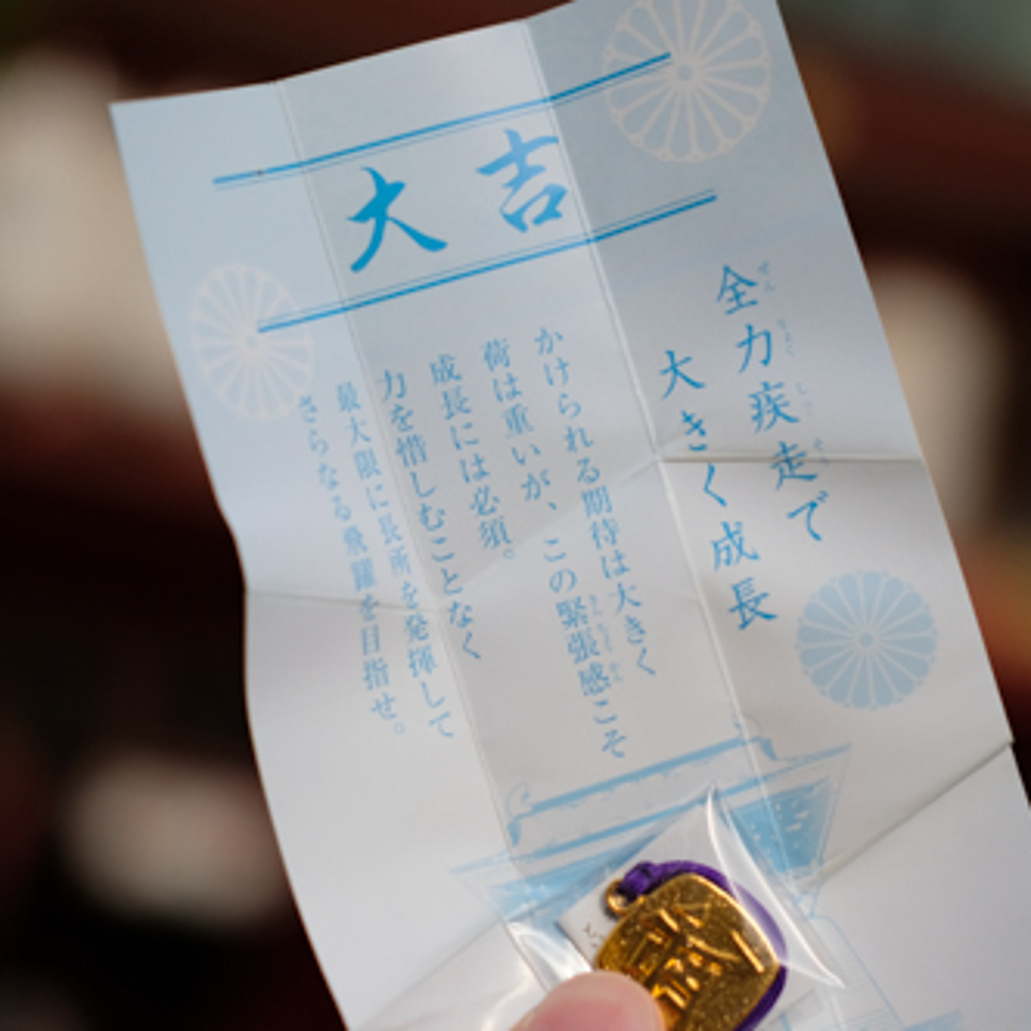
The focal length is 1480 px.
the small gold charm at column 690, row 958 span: 19 millimetres
